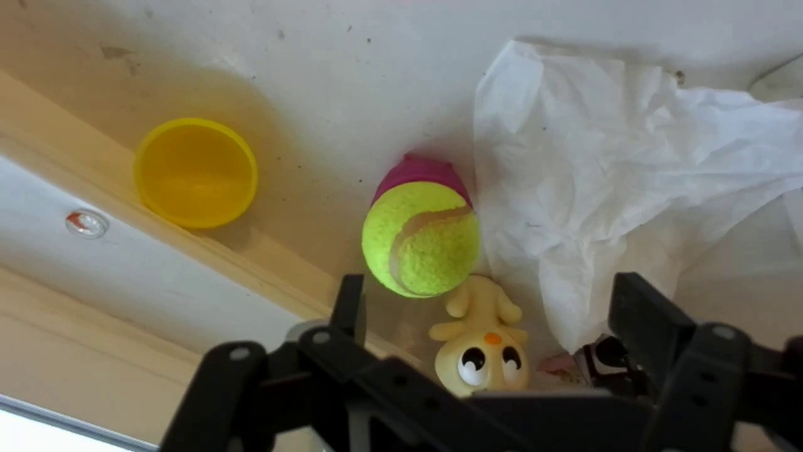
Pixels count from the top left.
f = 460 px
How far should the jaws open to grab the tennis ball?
Close to 0.060 meters.
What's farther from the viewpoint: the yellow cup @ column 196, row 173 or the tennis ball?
The yellow cup lies farther out.
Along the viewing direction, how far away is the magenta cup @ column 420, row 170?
Its depth is about 0.253 meters.
